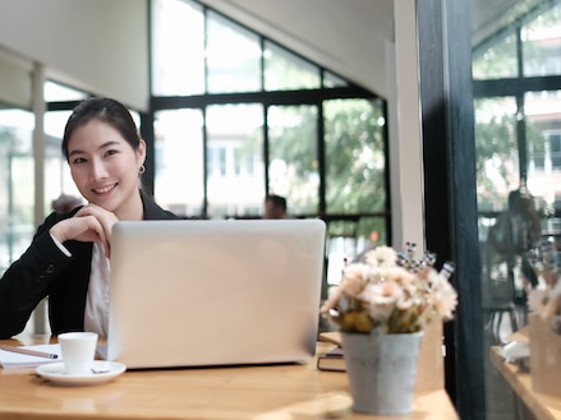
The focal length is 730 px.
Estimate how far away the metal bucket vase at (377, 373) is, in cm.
112.2
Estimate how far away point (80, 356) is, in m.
1.350
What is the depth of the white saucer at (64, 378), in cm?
131.7
